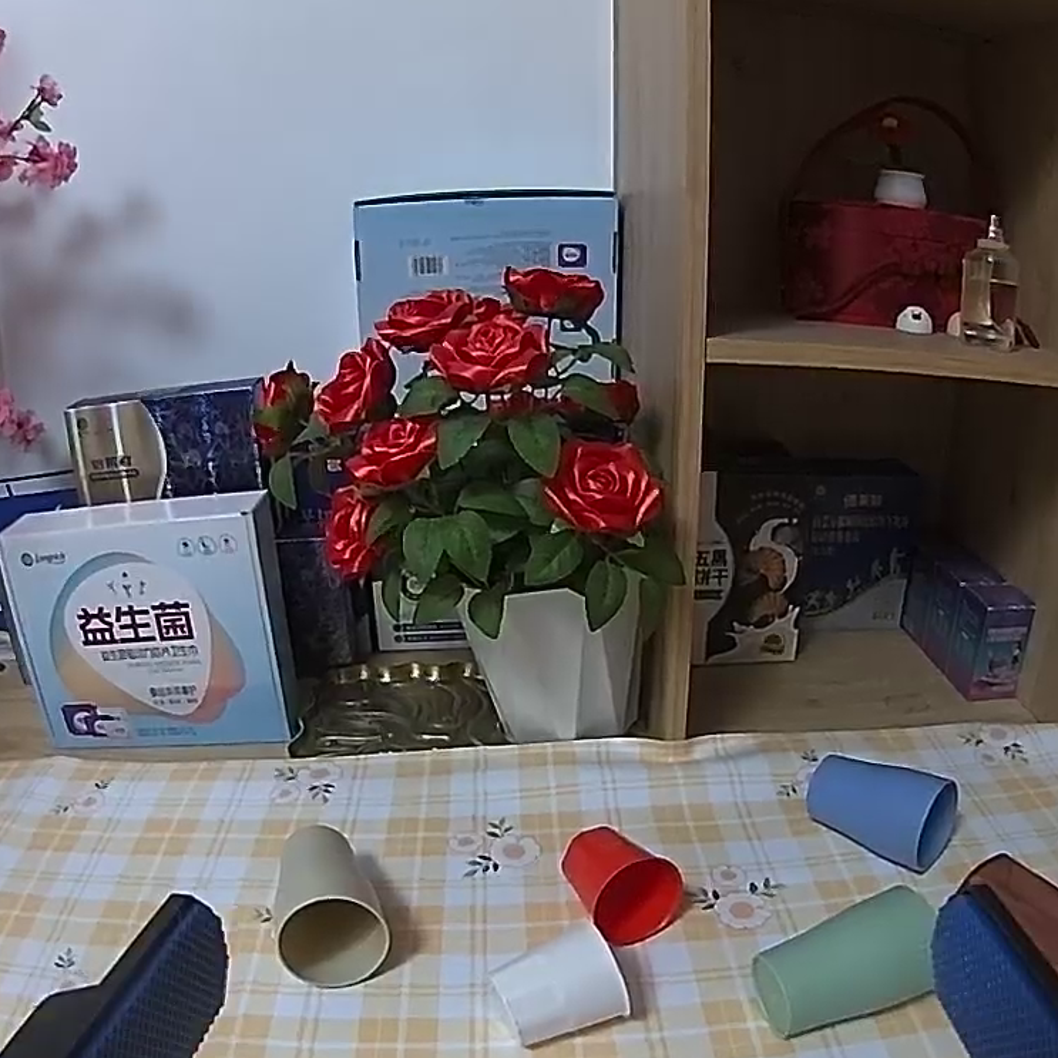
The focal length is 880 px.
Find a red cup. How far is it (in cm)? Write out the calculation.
Location: (631, 890)
Edge pixels: (593, 828), (657, 932)
Size in pixels = √((657 - 593)² + (932 - 828)²) = 122 px
True size ≈ 8.4 cm
Depth = focal length × true size / size in pixels = 880 × 8.4 / 122 = 60.6 cm
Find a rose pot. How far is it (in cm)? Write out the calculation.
Location: (560, 678)
Edge pixels: (483, 673), (636, 657)
Size in pixels = √((636 - 483)² + (673 - 657)²) = 154 px
True size ≈ 13.1 cm
Depth = focal length × true size / size in pixels = 880 × 13.1 / 154 = 74.9 cm
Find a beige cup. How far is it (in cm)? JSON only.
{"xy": [346, 941], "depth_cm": 54.3}
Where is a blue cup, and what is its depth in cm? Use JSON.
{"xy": [900, 813], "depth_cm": 59.8}
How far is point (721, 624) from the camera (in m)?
0.944
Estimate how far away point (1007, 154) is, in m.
0.768
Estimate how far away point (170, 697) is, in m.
0.791
